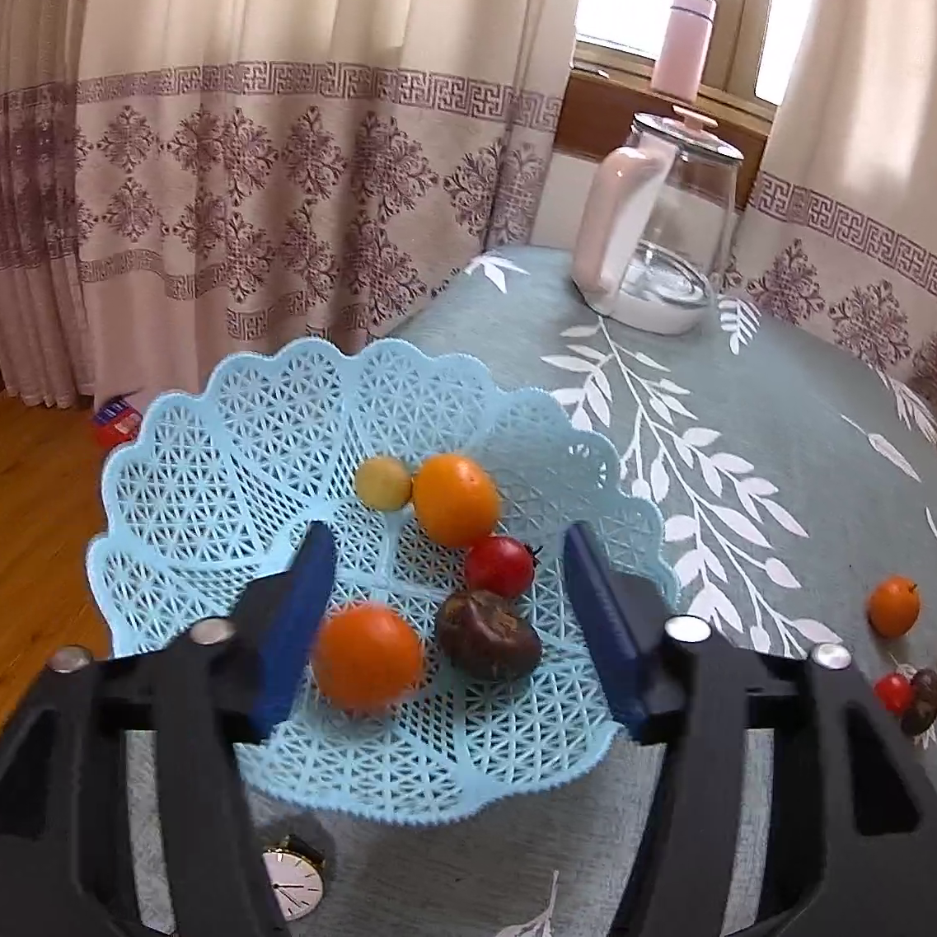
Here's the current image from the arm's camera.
In this photo, the way the light blue lattice basket at (214, 496) must go, left or right, to reach the small tan fruit at (384, 484) is right.
The displacement taking the dark fruit at (484, 637) to the red fruit at (498, 563), expressed in the camera's left/right, up/down and forward/back, is 1 cm right, 2 cm up and 4 cm forward.
The vertical direction in the picture that takes the small tan fruit at (384, 484) to the dark fruit at (484, 637) is down.
